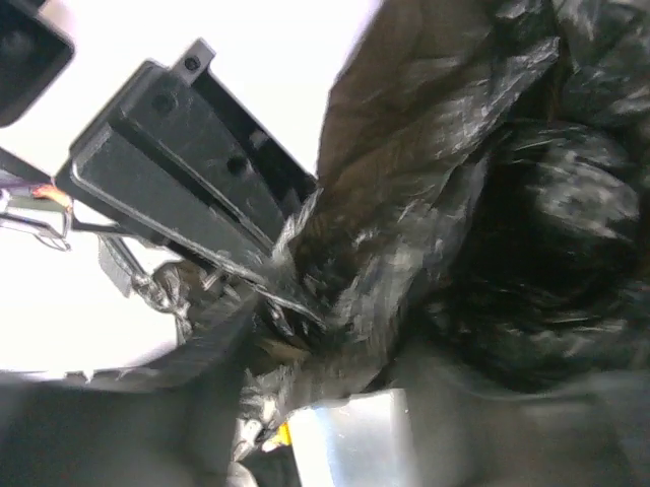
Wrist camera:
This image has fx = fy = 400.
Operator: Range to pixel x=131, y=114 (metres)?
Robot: Depth: 0.144 m.
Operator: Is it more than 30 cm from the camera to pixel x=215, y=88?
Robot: no
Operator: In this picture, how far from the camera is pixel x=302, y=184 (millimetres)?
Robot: Roughly 173 mm.
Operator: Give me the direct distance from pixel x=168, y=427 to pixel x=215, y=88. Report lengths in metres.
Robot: That's roughly 0.146 m.
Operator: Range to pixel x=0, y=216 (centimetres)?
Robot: I'd estimate 82.9 cm.
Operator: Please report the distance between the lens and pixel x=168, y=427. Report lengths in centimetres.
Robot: 3.2 cm or so.
